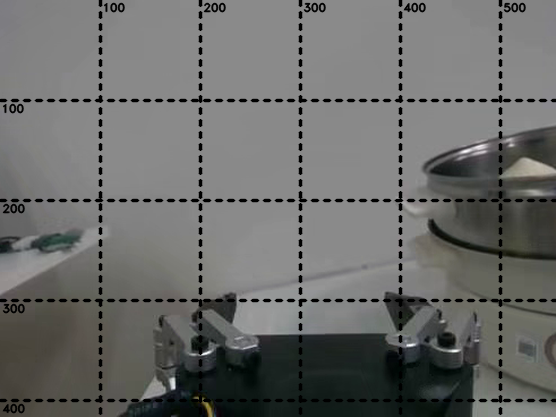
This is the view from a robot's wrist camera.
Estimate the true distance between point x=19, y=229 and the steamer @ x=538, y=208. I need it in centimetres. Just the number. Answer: 91.2
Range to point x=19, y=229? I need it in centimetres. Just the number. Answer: 80.0
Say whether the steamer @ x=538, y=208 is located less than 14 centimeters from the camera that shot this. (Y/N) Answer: N
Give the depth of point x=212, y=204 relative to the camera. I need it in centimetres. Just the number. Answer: 75.4
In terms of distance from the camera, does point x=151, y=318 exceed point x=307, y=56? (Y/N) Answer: Y
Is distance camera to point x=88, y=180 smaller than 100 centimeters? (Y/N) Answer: Y
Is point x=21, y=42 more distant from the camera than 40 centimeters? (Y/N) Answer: Y
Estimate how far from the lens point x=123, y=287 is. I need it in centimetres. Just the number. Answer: 81.4
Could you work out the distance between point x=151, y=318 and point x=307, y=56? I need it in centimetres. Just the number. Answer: 63.0
